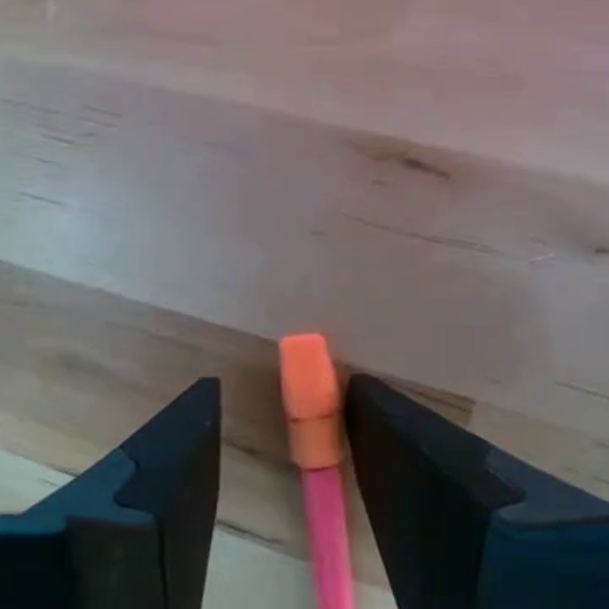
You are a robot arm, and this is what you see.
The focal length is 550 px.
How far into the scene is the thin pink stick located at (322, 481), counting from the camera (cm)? Roughly 9.7 centimetres.
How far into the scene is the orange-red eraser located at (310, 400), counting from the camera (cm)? Roughly 9.5 centimetres.
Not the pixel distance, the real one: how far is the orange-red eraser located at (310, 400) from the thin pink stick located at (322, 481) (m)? Roughly 0.015 metres.
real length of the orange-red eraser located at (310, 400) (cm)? Roughly 2.4 centimetres.
